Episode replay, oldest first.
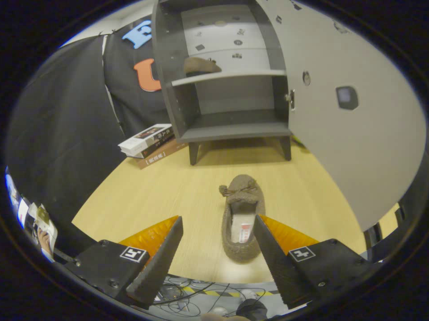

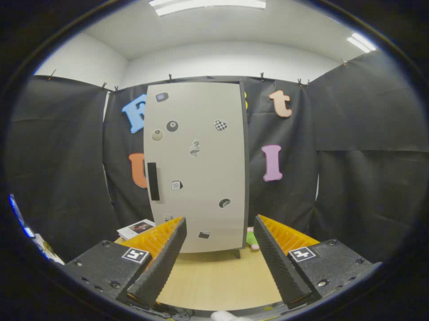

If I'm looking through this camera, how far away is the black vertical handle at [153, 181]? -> Estimated at 35.9 centimetres.
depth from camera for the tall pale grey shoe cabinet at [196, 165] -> Depth: 38.5 centimetres.
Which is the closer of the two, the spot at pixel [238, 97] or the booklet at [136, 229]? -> The spot at pixel [238, 97] is nearer the lens.
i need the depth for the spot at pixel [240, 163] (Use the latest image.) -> Its depth is about 39.7 centimetres.
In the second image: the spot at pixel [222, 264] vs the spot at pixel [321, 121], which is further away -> The spot at pixel [321, 121] is further.
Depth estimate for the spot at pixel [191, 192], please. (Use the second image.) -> Roughly 38.5 centimetres.
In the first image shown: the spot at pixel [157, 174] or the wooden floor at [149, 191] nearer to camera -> The wooden floor at [149, 191].
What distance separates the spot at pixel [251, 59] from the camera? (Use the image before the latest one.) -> It's about 46.3 centimetres away.
